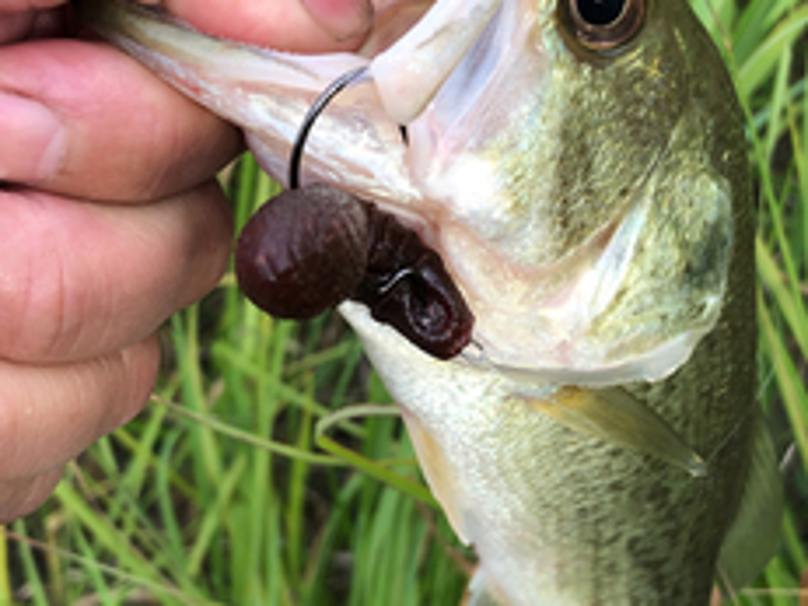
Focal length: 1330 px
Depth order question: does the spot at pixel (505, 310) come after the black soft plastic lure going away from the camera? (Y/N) Y
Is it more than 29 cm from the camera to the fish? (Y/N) N
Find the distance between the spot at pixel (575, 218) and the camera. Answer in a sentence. Along the camera's viewing axis, the spot at pixel (575, 218) is 17.6 cm out.
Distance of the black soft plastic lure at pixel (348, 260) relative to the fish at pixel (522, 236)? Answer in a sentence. distance from the fish at pixel (522, 236) to the black soft plastic lure at pixel (348, 260) is roughly 3.0 cm
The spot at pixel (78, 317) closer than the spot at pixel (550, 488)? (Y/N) Y
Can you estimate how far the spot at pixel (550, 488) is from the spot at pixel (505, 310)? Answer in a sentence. A straight line from the spot at pixel (505, 310) to the spot at pixel (550, 488) would be 4.4 cm long.
